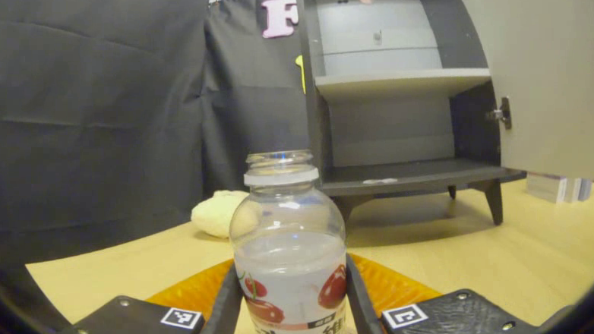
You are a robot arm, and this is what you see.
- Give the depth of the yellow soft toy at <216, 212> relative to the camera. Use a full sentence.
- The depth at the yellow soft toy at <216, 212> is 0.487 meters.
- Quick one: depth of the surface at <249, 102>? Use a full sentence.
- In this image, the depth of the surface at <249, 102> is roughly 0.969 meters.
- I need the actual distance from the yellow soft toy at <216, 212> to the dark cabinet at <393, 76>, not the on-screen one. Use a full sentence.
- From the yellow soft toy at <216, 212> to the dark cabinet at <393, 76> it is 0.451 meters.
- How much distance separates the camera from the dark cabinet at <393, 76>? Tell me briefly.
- The dark cabinet at <393, 76> sits 0.354 meters from the camera.
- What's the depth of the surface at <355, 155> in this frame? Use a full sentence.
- The distance from the camera to the surface at <355, 155> is 0.651 meters.
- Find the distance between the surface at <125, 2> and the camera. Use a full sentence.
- The distance from the camera to the surface at <125, 2> is 0.616 meters.
